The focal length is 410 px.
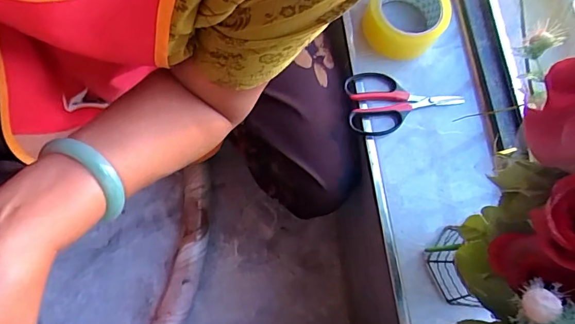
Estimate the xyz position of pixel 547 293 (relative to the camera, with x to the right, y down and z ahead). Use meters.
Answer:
(0.112, 0.057, 0.175)

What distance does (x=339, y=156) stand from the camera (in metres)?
0.518

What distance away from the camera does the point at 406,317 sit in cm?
46.9

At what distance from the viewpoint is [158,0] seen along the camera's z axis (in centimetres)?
22.5

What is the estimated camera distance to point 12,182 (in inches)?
9.64

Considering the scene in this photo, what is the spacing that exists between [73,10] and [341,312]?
2.236 ft

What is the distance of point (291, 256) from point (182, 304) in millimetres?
199

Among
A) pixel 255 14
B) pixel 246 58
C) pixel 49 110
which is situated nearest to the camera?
pixel 255 14

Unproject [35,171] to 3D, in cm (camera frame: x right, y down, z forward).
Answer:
(-15.6, 0.6, 25.2)

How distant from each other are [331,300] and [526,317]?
2.134ft

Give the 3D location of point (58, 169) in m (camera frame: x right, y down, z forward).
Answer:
(-0.144, 0.005, 0.255)

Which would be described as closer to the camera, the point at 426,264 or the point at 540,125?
the point at 540,125

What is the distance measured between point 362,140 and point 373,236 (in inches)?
4.85

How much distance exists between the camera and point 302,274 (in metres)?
0.716

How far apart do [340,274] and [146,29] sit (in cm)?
59.9

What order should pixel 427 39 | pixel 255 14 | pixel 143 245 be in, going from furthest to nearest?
pixel 143 245 → pixel 427 39 → pixel 255 14

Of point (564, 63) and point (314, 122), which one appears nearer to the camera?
point (564, 63)

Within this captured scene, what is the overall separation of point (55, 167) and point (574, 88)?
0.294 m

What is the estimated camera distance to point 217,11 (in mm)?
224

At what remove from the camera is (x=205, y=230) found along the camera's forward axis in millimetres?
693

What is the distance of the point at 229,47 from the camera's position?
265 millimetres

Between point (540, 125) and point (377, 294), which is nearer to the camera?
point (540, 125)

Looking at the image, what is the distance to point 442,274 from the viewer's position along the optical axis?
46.8 cm
